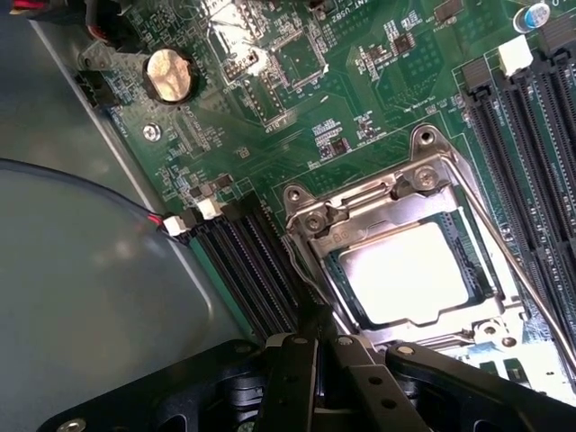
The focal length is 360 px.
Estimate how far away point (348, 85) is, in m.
0.130
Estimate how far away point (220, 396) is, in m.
0.093
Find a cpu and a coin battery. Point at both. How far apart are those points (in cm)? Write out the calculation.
Cpu: at (414, 272), depth ≈ 14.2 cm
Coin battery: at (168, 74), depth ≈ 14.3 cm
Offset in the image plane ≈ 12.7 cm
Depth offset = 14.3 − 14.2 = 0.1 cm
Total distance = √(offset in the image plane² + depth offset²) = √(12.7² + 0.1²) = 12.7 cm
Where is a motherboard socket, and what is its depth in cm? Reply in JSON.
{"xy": [407, 206], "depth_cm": 13.3}
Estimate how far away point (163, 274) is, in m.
0.163
